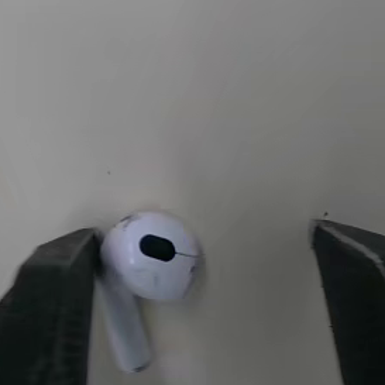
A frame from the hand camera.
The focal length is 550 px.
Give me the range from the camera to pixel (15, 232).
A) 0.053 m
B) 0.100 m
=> B) 0.100 m
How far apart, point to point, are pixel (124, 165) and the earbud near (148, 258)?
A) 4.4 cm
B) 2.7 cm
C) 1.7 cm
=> C) 1.7 cm
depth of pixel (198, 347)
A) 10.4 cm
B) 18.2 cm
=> A) 10.4 cm
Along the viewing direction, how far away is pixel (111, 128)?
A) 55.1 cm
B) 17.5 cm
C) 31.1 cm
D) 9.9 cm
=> D) 9.9 cm
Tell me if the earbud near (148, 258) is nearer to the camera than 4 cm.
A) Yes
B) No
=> B) No
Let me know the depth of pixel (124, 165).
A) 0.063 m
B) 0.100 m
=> B) 0.100 m
